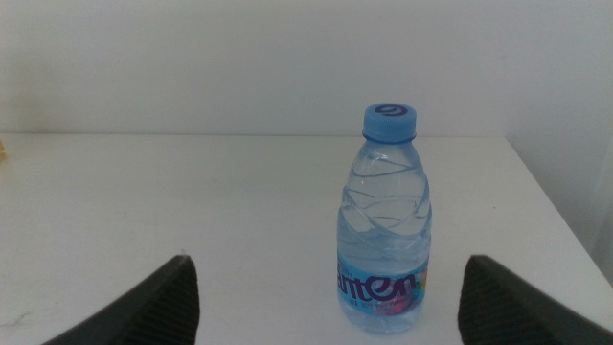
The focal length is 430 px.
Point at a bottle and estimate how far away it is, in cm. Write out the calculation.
Position in the image: (386, 210)
Opposite edges: (338, 216), (430, 220)
Apparent span = sqrt((430 - 338)**2 + (220 - 216)**2) = 92 px
Real span ~ 5.9 cm
Distance = focal length * real span / apparent span = 430 * 5.9 / 92 = 27.6 cm
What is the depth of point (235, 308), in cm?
33.7
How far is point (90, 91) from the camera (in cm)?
65.8
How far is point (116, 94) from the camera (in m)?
0.656
